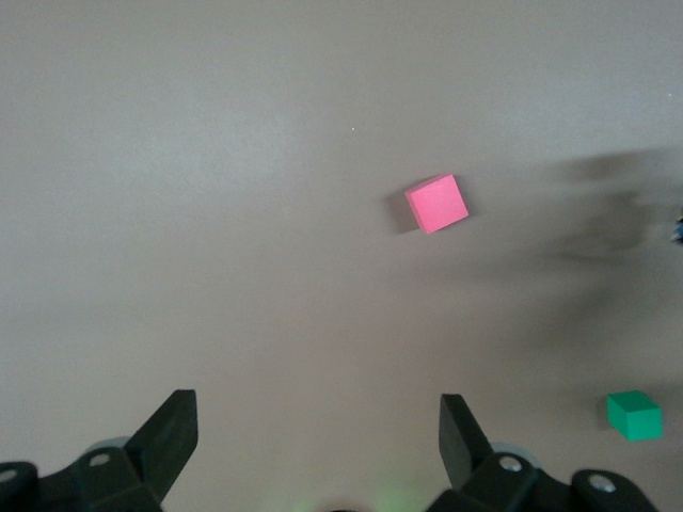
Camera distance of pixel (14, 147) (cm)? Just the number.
59.2
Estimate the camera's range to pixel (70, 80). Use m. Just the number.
0.571
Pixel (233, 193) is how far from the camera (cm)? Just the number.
60.0
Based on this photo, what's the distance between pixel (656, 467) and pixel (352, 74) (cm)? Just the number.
79.1
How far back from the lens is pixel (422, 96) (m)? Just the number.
0.566
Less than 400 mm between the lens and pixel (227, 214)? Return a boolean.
False
